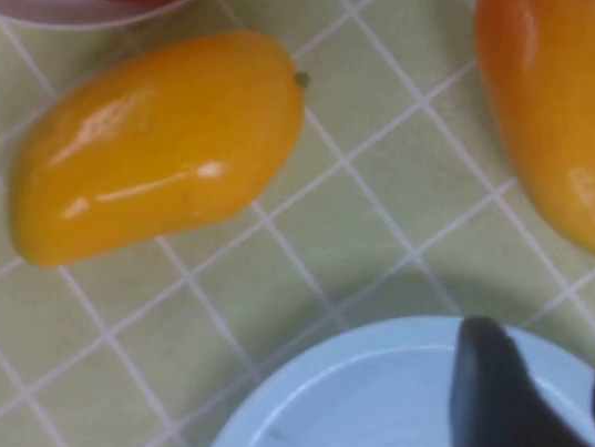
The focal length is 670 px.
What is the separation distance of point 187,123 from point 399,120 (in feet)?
0.328

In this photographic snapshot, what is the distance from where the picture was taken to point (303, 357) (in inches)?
10.51

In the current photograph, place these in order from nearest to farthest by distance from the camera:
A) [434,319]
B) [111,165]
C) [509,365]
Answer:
[509,365], [111,165], [434,319]

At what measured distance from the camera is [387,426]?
0.908 feet

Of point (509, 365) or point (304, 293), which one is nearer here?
point (509, 365)

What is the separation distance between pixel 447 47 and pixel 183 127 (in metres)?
0.127

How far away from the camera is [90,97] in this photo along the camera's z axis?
240mm

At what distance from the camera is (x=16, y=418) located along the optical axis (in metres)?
0.285

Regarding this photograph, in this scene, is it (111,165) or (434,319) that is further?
(434,319)

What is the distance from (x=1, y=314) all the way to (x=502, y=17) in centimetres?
23.3

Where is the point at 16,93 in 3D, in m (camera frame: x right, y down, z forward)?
(-0.122, -0.056, 0.297)

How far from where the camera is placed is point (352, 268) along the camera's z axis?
285mm

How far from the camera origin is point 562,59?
0.751ft

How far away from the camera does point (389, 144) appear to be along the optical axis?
290mm

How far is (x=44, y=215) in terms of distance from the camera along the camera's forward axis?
238mm

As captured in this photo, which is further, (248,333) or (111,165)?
(248,333)

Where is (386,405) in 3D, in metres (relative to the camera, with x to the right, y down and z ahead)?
(0.037, 0.075, 0.276)

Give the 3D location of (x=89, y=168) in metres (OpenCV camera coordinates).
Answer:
(-0.072, -0.019, 0.235)

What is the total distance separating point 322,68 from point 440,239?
9.0 centimetres

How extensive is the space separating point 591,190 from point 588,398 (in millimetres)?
92

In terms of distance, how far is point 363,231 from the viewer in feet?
0.940

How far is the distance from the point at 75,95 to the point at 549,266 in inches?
7.82

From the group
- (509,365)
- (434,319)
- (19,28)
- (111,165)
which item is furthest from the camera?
(19,28)
